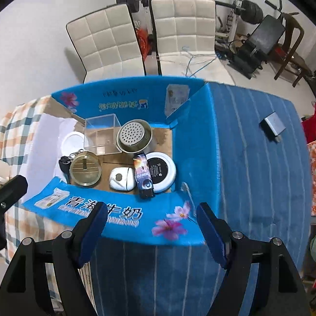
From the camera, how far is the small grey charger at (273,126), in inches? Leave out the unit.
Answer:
11.0
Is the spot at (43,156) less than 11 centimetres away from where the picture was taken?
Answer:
no
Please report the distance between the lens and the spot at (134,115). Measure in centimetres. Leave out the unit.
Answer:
30.3
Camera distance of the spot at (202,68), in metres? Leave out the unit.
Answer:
0.746
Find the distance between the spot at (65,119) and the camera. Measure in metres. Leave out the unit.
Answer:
0.300
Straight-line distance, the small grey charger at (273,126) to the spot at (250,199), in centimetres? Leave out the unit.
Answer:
18.3
